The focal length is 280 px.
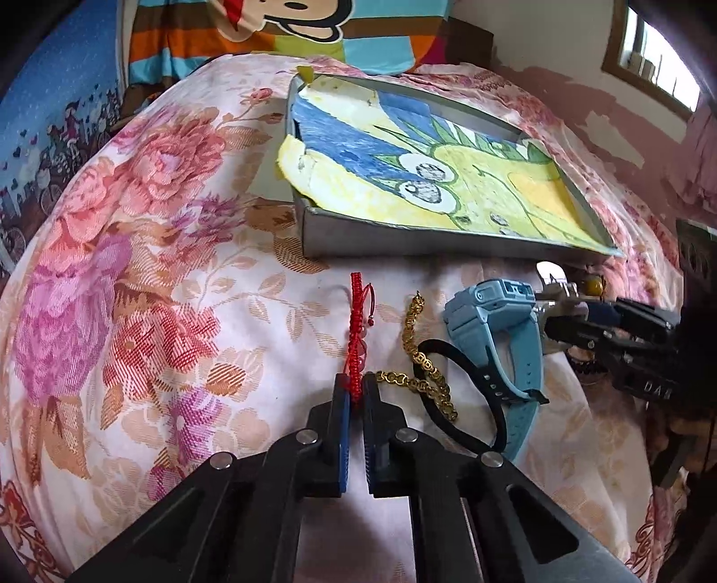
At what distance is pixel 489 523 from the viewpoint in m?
0.047

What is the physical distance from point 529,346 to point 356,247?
11.3 cm

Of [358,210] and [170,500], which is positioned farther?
[358,210]

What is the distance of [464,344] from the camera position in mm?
125

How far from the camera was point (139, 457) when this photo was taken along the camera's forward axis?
7.3 cm

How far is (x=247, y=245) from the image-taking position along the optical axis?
5.53 inches

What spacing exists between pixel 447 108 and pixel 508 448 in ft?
1.234

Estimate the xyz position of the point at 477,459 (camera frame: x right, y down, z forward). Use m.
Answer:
(0.036, 0.042, 0.066)

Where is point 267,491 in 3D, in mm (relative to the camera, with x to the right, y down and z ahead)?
(-21, 44, 55)

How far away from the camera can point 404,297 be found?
151 mm

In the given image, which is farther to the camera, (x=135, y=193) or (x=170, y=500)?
(x=135, y=193)

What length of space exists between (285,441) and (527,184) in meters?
0.355

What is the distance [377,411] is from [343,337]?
0.047 meters

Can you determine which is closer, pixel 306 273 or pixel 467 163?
pixel 306 273

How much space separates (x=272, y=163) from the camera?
0.599 feet

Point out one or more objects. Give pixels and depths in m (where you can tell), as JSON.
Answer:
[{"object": "floral bedspread", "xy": [157, 269], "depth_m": 0.117}, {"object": "red cord bracelet", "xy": [357, 314]}, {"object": "metal tray", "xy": [403, 238], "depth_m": 0.138}]

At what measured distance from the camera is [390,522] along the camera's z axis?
0.274 feet

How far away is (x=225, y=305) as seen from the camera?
0.382 ft
